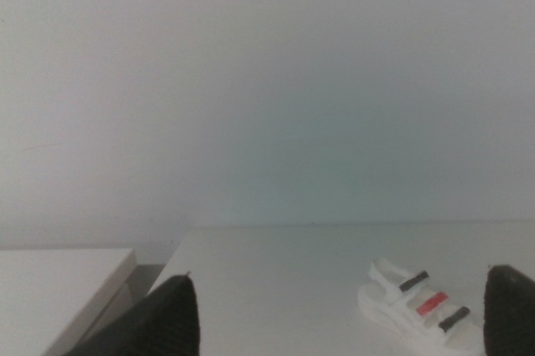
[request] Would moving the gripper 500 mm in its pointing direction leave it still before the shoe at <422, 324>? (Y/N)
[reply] N.
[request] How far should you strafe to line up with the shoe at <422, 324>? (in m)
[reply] Right: 0.076 m.
